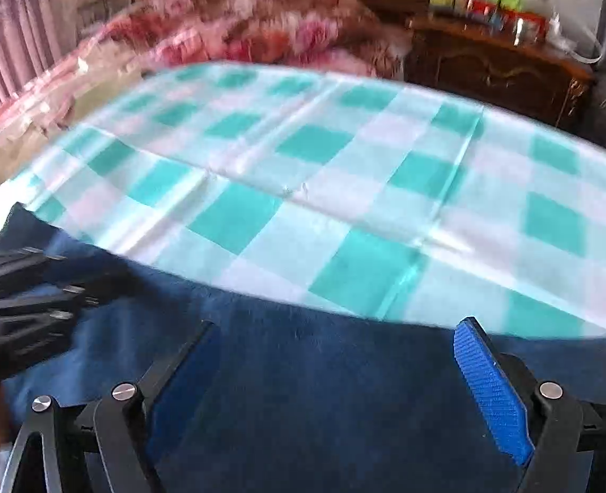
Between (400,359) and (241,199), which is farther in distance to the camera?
(241,199)

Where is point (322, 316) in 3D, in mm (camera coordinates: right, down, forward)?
(10, 36, 168)

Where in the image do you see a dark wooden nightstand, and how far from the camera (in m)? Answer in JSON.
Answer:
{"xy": [493, 67], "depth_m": 0.705}

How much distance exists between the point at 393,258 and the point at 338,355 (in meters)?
0.080

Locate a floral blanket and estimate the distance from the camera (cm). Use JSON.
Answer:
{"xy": [260, 24], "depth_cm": 73.5}

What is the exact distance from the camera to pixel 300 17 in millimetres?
782

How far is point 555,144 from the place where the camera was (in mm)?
271

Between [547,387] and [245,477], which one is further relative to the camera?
[245,477]

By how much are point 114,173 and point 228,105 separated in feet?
0.566

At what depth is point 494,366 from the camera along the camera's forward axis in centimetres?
7.7

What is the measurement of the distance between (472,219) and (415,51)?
2.770 ft

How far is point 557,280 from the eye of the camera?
17.1 cm

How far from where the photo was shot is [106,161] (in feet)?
1.135

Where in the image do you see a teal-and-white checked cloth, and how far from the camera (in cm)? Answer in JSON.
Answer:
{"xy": [350, 204], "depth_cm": 24.3}

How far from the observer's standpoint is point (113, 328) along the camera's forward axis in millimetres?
183

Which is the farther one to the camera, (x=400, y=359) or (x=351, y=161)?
(x=351, y=161)

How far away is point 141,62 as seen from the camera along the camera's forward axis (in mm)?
620

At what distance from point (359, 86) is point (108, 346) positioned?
39.9 cm

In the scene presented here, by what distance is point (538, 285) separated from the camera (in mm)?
172

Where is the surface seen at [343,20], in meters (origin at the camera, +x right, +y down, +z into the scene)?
(0.104, -0.692, 0.822)
